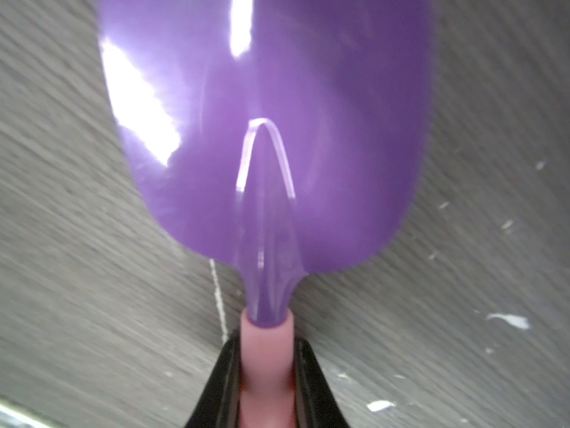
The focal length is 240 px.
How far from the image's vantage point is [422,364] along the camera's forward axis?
0.098m

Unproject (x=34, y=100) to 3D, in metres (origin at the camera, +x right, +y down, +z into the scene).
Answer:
(-0.067, -0.028, 0.060)

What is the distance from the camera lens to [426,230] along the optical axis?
77mm

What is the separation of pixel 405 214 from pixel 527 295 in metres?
0.054

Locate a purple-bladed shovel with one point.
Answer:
(269, 148)

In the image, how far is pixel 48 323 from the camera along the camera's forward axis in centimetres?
9.0

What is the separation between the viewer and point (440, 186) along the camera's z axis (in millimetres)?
72

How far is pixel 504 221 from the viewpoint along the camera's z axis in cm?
7.6

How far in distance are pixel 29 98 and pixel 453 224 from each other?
0.125m

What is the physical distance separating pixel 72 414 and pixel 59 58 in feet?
0.481

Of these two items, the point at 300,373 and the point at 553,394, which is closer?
the point at 300,373

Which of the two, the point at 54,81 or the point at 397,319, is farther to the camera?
the point at 397,319

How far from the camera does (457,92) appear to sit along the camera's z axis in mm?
64

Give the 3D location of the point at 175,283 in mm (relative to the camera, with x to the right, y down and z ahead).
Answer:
(-39, 23, 82)

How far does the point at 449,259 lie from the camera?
81 millimetres

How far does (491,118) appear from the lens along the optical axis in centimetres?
6.6

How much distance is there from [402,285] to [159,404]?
11.6cm

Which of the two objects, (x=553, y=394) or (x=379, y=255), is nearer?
(x=379, y=255)
